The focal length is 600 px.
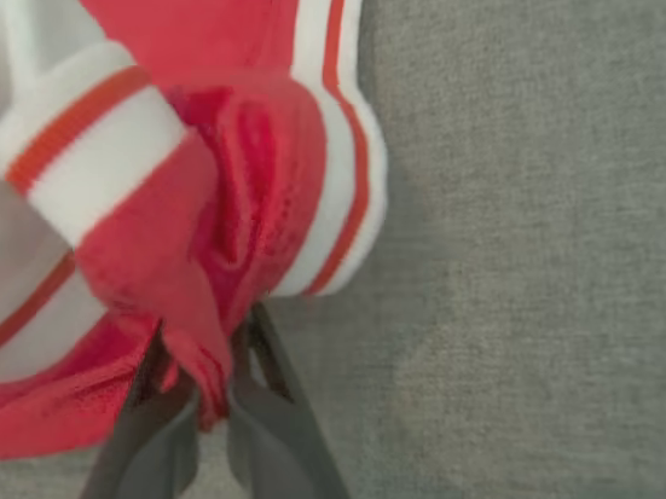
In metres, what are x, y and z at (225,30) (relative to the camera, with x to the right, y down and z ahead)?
(-0.033, -0.068, 0.184)

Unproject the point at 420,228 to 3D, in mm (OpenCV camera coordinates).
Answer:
(20, -5, 151)

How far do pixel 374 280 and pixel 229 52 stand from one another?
0.085 metres

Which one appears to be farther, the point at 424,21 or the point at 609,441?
the point at 424,21

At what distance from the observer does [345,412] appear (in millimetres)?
141

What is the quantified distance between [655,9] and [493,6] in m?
0.035

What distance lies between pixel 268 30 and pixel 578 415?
12.7 cm

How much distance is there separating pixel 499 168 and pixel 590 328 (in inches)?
1.60

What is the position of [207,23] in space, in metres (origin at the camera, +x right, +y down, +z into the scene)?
(-0.039, -0.072, 0.187)

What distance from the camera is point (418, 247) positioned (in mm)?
150

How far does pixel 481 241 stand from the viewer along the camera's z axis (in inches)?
5.78

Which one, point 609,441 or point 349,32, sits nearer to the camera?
point 609,441

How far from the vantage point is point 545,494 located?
0.128 meters

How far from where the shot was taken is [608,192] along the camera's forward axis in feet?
0.473

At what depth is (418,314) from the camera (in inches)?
5.69

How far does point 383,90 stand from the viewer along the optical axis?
0.544ft

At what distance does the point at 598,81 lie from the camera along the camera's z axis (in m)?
0.153

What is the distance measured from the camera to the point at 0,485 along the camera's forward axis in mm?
157

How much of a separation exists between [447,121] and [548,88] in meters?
0.023

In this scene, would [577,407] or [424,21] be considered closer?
[577,407]

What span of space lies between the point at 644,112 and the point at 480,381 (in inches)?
2.71
